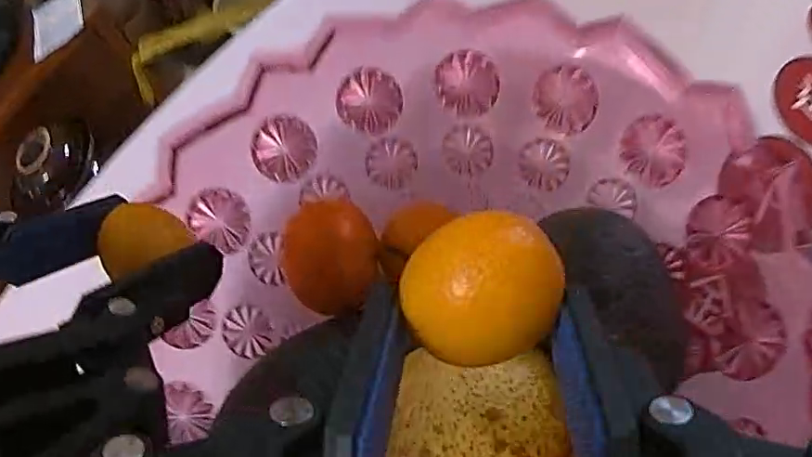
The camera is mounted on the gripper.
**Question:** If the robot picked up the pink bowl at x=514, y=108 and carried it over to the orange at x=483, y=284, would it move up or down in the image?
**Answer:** down

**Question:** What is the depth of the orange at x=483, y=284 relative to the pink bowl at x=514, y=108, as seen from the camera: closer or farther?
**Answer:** closer

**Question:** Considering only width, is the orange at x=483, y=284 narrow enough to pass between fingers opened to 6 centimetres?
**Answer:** Yes.

